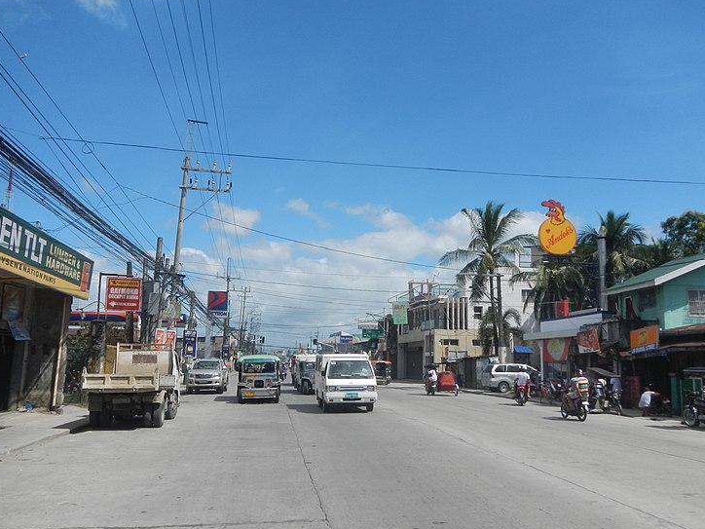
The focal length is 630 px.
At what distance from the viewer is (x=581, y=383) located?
23047mm

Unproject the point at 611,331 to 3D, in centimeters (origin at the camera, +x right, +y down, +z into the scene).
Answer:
(1280, 333, 3076)

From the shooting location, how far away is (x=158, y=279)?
108 feet

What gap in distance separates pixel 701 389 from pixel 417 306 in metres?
53.7

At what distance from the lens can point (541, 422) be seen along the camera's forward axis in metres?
21.2

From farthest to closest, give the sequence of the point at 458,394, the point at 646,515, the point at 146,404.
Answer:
the point at 458,394, the point at 146,404, the point at 646,515

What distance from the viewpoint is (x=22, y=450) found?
13.6 metres

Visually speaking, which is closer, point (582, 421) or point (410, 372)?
point (582, 421)

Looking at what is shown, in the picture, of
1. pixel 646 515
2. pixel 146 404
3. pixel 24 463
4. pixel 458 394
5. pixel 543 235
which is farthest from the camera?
pixel 458 394

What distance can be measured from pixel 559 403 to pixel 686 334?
8.30 meters

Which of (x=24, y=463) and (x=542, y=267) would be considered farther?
(x=542, y=267)

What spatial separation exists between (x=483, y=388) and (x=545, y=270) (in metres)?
11.6

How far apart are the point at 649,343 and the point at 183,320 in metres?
52.5

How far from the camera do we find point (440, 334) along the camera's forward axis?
214ft

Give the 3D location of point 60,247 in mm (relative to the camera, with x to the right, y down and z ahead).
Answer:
(-9171, -517, 19933)

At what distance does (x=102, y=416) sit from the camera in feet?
60.4

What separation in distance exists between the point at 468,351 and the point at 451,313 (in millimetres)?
4440

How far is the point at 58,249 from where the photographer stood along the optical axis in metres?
19.8

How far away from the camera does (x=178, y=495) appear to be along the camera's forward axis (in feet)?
29.3

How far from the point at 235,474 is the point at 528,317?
58.0 meters

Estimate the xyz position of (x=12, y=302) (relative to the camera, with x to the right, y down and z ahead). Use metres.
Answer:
(-10.55, 1.18, 19.66)

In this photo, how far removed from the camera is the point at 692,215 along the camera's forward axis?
4589 centimetres

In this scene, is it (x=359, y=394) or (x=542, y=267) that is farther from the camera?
(x=542, y=267)
